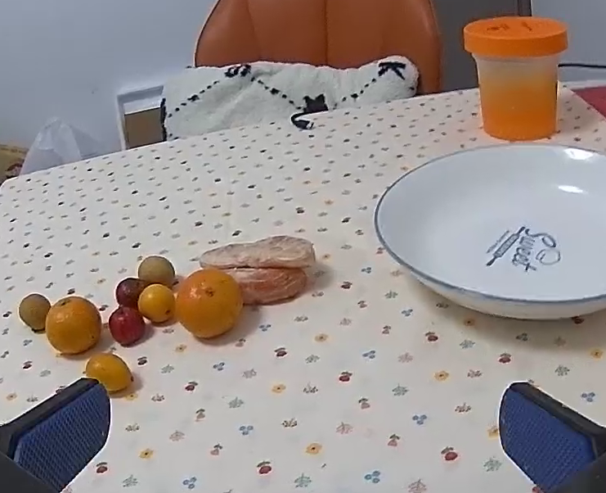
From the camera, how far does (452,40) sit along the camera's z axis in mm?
1810

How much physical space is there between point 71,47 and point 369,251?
1658mm

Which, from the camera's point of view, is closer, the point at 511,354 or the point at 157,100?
the point at 511,354

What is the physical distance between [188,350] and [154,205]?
22.8 cm

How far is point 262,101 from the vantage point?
101.2cm

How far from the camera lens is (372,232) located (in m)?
0.449

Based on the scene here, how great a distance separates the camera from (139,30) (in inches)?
68.94

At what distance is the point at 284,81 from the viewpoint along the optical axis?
1015mm

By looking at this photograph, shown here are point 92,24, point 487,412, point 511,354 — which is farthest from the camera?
point 92,24

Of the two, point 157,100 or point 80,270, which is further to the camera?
point 157,100

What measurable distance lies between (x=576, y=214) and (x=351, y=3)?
2.525ft

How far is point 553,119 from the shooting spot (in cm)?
54.7

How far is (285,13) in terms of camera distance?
1.085m

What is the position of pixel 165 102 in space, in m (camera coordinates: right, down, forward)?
(-0.250, -0.261, 1.074)

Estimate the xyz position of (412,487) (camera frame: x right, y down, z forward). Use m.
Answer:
(0.049, 0.107, 0.254)

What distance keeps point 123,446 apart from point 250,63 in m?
0.839

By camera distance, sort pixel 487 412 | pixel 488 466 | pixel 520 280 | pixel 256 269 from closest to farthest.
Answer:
pixel 488 466 < pixel 487 412 < pixel 520 280 < pixel 256 269

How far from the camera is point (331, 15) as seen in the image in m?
1.074

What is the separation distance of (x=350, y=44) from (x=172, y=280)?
2.546 ft

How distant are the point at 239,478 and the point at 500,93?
421 mm

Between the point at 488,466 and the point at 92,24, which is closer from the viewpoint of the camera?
the point at 488,466

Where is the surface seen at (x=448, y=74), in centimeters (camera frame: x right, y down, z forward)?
(45.6, -53.6, 183.0)

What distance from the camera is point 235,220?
1.652 ft
